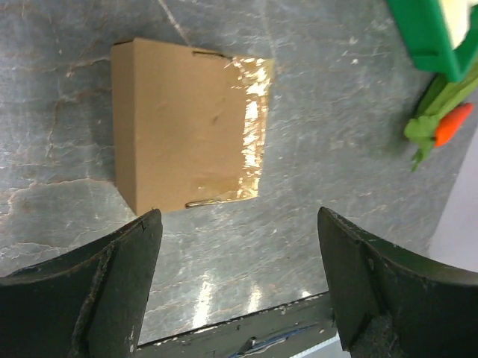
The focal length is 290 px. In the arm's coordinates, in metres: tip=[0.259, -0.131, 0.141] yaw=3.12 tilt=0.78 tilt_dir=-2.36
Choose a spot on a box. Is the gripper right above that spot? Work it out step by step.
Box: at (190, 106)
Spot straight below the gripper: (181, 180)
Error right in the picture ≈ 0.009 m
Error up in the picture ≈ 0.050 m
Picture right, in the arm's axes = (cos(yaw), sin(yaw)) = (cos(3.12), sin(3.12)) = (-1.000, 0.022)
Picture up, in the arm's axes = (-sin(yaw), cos(yaw)) = (-0.022, -1.000)
Move = error right * picture right + error up * picture up = 0.009 * (-1.000, 0.022) + 0.050 * (-0.022, -1.000) = (-0.010, -0.050) m
New position = tip + move = (0.259, -0.131) + (-0.010, -0.050) = (0.249, -0.181) m
Distance to move = sqrt((-0.010)^2 + (-0.050)^2) = 0.051 m
Lined up (within 0.02 m)? 0.051 >= 0.02, so no
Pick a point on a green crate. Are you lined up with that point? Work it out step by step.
Green crate: at (419, 18)
Spot straight below the gripper: (181, 180)
Error right in the picture ≈ 0.319 m
Error up in the picture ≈ 0.135 m
Picture right, in the arm's axes = (cos(yaw), sin(yaw)) = (cos(3.12), sin(3.12)) = (-1.000, 0.022)
Picture up, in the arm's axes = (-sin(yaw), cos(yaw)) = (-0.022, -1.000)
Move = error right * picture right + error up * picture up = 0.319 * (-1.000, 0.022) + 0.135 * (-0.022, -1.000) = (-0.322, -0.128) m
New position = tip + move = (0.259, -0.131) + (-0.322, -0.128) = (-0.063, -0.259) m
Distance to move = sqrt((-0.322)^2 + (-0.128)^2) = 0.347 m
Lined up (within 0.02 m)? 0.347 >= 0.02, so no
